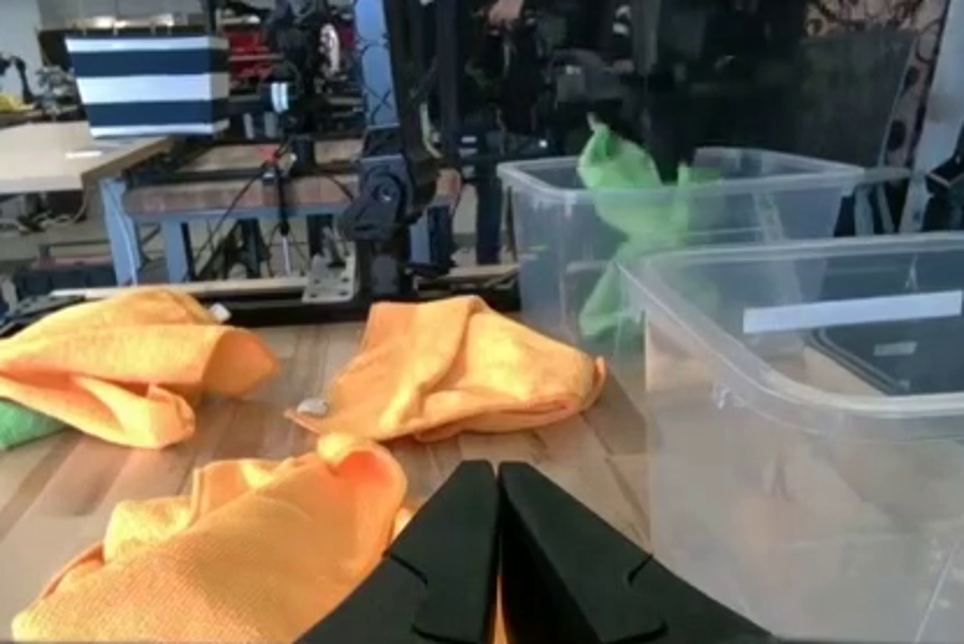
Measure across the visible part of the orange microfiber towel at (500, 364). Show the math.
Real size ≈ 20.4 cm
Edges: (339, 375), (599, 358)
Apparent size = √((599 - 339)² + (375 - 358)²) = 261 px
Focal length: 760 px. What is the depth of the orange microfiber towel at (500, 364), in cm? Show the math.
Distance from the camera = focal length · real size / apparent size = 760 · 20.4 / 261 = 59.4 cm
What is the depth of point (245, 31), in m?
2.198
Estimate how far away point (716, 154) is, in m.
0.717
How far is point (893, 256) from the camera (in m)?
0.364
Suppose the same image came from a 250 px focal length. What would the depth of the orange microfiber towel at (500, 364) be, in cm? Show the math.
Distance from the camera = focal length · real size / apparent size = 250 · 20.4 / 261 = 19.5 cm
